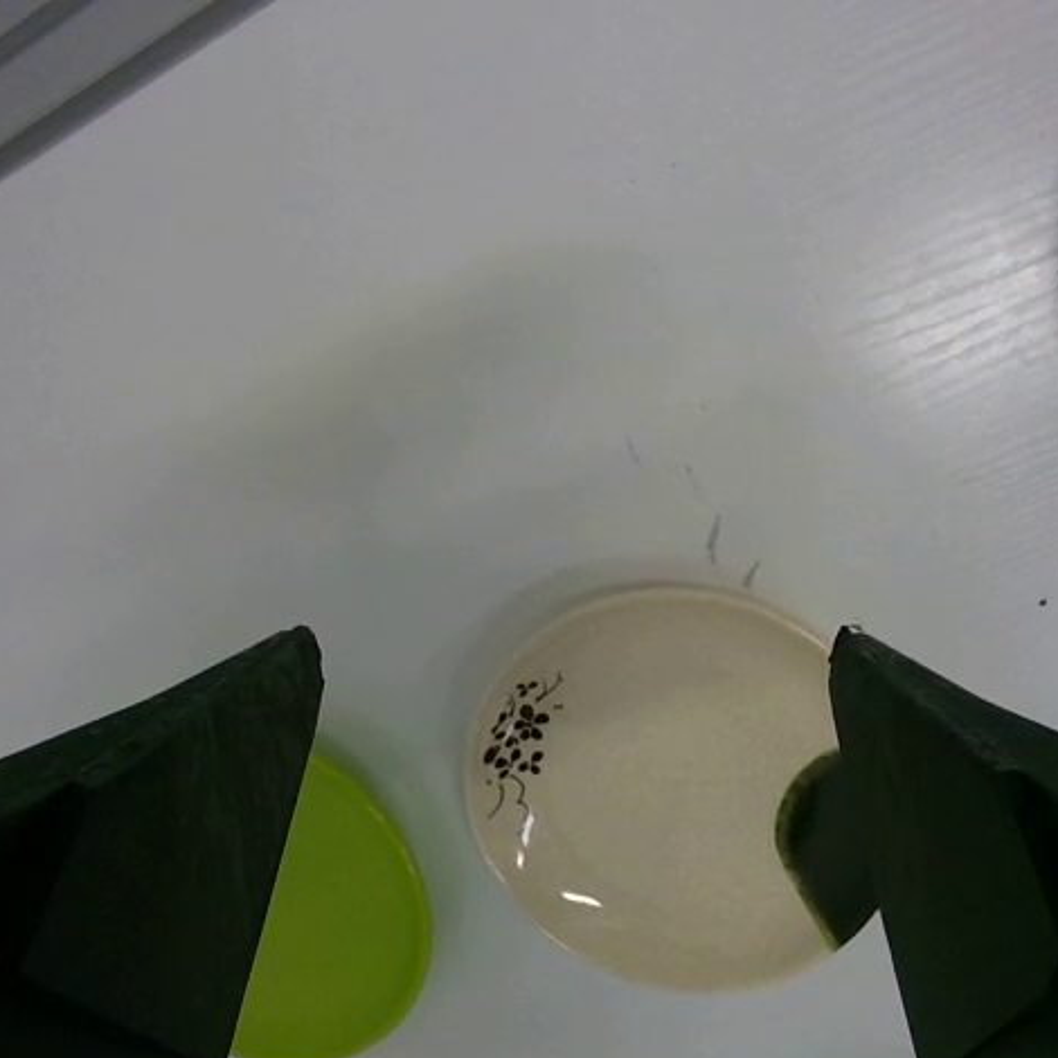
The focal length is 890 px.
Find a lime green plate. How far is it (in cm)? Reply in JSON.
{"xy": [345, 946], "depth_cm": 34.8}
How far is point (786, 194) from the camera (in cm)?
26.2
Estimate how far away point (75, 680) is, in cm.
35.0
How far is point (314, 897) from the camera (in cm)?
34.6
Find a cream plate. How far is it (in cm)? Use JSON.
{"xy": [660, 777], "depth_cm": 31.2}
